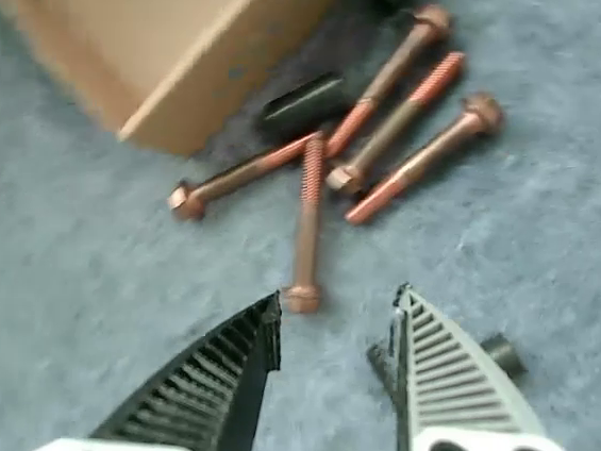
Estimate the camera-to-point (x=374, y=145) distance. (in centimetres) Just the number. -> 20
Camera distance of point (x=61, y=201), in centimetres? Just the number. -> 26
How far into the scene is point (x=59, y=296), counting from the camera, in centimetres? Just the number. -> 26
